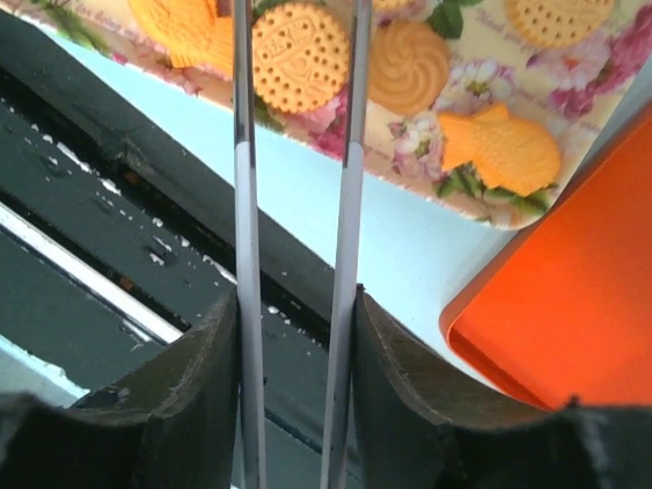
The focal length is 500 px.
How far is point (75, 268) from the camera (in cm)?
27.8
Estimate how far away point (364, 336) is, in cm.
11.5
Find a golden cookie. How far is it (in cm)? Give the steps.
Pixel: (300, 41)
Opposite edges: (301, 2), (301, 111)
Apparent size = 111 − 2 = 109 px
Actual size ≈ 4.7 cm
Depth = focal length × actual size / apparent size = 500 × 4.7 / 109 = 21.6 cm
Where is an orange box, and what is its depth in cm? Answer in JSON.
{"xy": [624, 309], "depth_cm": 28.7}
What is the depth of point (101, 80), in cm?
25.4
